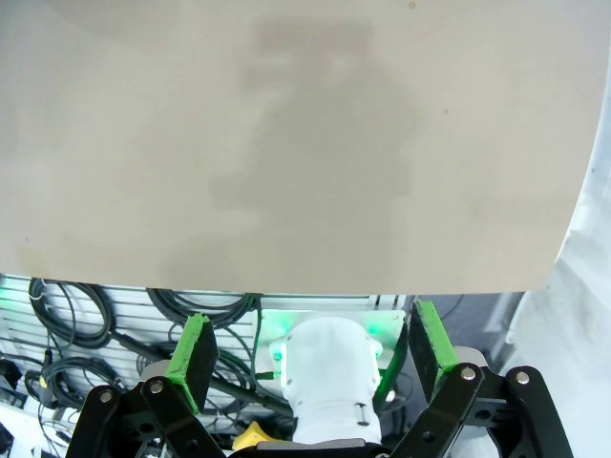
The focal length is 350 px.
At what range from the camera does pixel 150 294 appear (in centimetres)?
49.5

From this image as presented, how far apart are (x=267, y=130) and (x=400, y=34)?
0.124 m

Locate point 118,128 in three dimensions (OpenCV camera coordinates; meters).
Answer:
(-0.151, -0.089, 0.243)

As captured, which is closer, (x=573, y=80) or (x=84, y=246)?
(x=573, y=80)

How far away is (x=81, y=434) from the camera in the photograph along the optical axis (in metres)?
0.069

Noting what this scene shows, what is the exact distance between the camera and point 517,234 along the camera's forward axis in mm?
304

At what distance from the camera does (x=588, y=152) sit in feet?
0.855

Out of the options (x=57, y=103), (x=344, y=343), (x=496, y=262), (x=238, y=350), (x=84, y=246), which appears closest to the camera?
(x=57, y=103)

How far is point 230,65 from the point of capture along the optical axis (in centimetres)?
22.6

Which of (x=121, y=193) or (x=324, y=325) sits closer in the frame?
(x=121, y=193)

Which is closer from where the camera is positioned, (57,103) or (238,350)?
(57,103)

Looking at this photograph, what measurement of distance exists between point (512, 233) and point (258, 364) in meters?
0.449

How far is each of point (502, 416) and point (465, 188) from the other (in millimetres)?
235

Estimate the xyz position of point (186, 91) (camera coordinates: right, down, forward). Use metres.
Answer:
(-0.089, -0.110, 0.233)

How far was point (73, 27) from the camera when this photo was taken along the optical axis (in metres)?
0.196

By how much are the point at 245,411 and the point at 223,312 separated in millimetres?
280

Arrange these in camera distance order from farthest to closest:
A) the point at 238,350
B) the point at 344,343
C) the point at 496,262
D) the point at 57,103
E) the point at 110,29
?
1. the point at 238,350
2. the point at 344,343
3. the point at 496,262
4. the point at 57,103
5. the point at 110,29

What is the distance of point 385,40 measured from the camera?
22.0 centimetres

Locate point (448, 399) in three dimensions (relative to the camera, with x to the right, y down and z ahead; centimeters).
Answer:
(3.7, 4.2, 7.8)

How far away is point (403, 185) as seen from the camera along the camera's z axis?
27.7 cm

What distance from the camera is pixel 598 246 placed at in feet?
3.209

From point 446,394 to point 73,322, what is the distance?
2.090 feet

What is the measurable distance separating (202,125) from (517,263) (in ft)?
1.100
